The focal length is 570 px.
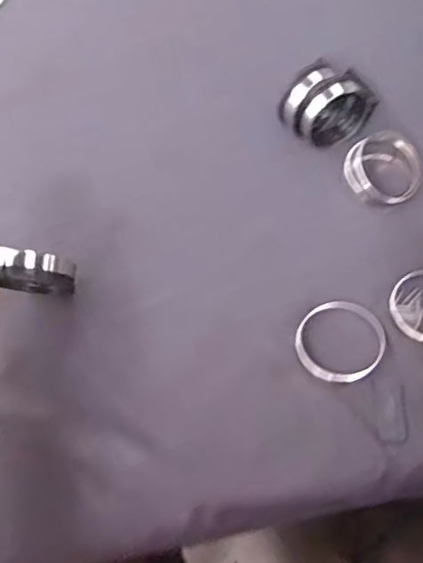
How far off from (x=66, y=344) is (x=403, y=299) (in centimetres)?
28.7

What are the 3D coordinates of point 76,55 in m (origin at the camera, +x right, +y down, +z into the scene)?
(-0.157, -0.268, 0.715)

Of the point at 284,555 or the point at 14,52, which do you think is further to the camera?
the point at 284,555

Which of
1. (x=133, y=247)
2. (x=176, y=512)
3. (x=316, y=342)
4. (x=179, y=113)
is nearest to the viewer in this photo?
(x=176, y=512)

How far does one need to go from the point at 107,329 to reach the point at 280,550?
0.50 m

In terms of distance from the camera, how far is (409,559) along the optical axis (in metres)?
0.43

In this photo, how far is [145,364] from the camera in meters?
0.47

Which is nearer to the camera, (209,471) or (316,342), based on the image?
(209,471)

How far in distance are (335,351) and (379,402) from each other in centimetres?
5.4

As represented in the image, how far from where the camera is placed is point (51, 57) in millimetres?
715

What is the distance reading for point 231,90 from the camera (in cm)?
66.5

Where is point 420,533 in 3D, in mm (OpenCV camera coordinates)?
(173, 208, 446)

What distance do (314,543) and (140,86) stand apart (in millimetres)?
657

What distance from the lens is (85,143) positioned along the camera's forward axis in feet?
2.16

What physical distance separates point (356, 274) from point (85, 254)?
0.817 ft

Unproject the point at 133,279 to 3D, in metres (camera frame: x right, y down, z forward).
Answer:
(-0.068, -0.001, 0.524)

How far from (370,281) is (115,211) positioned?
0.856ft

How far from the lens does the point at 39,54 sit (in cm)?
71.8

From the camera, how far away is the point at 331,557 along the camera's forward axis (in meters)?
0.79

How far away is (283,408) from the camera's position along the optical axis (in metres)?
0.44

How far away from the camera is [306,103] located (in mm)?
561

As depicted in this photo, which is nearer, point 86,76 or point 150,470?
point 150,470

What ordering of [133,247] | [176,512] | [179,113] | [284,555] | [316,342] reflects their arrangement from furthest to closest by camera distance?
1. [284,555]
2. [179,113]
3. [133,247]
4. [316,342]
5. [176,512]
